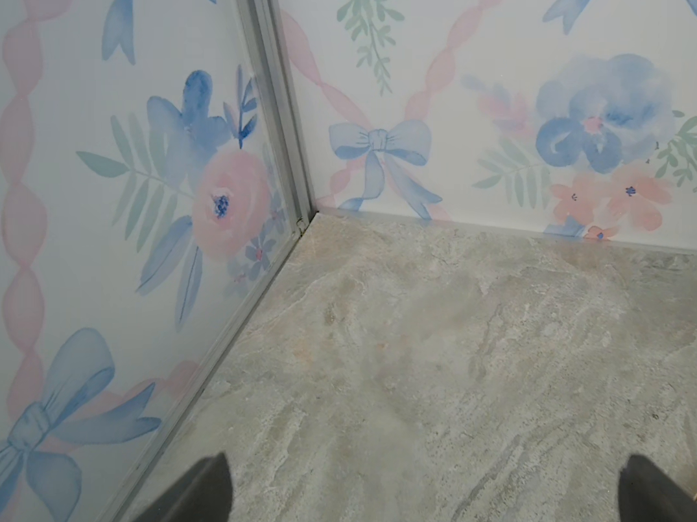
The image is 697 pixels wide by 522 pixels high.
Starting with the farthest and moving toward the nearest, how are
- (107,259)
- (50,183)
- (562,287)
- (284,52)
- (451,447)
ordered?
1. (284,52)
2. (562,287)
3. (107,259)
4. (451,447)
5. (50,183)

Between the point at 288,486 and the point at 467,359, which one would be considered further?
the point at 467,359

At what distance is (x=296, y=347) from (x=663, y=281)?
1.380 ft

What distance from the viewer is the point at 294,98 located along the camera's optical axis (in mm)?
584

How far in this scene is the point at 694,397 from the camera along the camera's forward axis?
0.357m

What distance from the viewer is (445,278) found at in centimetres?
51.1

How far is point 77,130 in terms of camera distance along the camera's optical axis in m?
0.357

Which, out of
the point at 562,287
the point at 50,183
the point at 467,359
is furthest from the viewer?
the point at 562,287

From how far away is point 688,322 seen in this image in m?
0.412

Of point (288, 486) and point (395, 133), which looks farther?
point (395, 133)

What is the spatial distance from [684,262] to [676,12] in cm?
26.8

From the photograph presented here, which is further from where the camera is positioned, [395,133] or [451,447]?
[395,133]

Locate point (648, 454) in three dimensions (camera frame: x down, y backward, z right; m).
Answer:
(0.150, -0.333, 0.249)

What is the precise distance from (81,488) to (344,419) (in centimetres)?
21.6

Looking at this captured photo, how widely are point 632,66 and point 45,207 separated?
54.3cm

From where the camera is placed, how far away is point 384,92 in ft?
1.762

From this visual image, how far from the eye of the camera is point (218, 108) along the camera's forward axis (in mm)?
501

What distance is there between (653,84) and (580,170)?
0.395 ft

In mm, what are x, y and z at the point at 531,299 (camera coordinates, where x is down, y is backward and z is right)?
(41, -469, 209)

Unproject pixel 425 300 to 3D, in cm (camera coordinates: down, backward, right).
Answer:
(4.1, -49.1, 9.0)

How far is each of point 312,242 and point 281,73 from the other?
0.201m

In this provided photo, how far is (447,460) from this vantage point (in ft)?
1.191

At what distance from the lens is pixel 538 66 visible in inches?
17.78
